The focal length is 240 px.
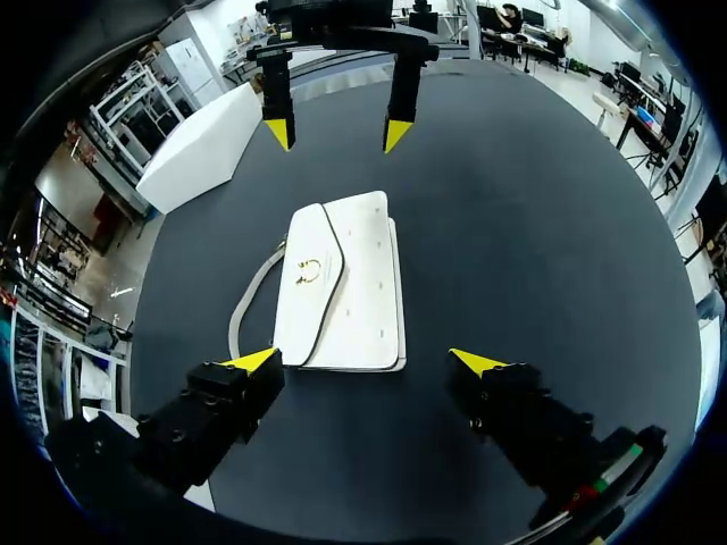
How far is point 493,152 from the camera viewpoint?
0.356 metres

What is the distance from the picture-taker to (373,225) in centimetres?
26.2

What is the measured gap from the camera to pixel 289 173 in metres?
0.442

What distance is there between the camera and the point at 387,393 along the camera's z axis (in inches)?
9.24

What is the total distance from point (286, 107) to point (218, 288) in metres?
0.308

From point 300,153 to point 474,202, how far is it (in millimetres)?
368

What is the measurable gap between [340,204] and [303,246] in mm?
69

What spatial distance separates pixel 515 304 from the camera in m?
0.243

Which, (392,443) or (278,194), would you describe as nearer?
(392,443)

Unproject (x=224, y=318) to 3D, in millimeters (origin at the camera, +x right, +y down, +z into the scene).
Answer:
(-215, 74, 323)

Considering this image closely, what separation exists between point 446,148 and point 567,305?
331mm

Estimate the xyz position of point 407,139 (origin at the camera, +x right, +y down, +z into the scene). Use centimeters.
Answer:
(8.6, -25.6, 41.4)

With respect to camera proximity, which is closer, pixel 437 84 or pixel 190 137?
pixel 190 137

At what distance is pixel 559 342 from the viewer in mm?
207

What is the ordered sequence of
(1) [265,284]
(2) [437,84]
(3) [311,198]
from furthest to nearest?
(2) [437,84] > (3) [311,198] > (1) [265,284]

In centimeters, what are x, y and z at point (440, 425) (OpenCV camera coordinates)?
(8.1, 16.3, 20.6)

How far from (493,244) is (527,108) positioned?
1.618ft

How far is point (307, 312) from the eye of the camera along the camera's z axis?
0.765 ft

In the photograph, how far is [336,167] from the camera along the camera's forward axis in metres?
0.413

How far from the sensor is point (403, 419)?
8.57 inches

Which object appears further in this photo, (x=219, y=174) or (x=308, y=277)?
(x=219, y=174)

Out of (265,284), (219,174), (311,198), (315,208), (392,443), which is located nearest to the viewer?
(392,443)

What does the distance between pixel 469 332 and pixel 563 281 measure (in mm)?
156
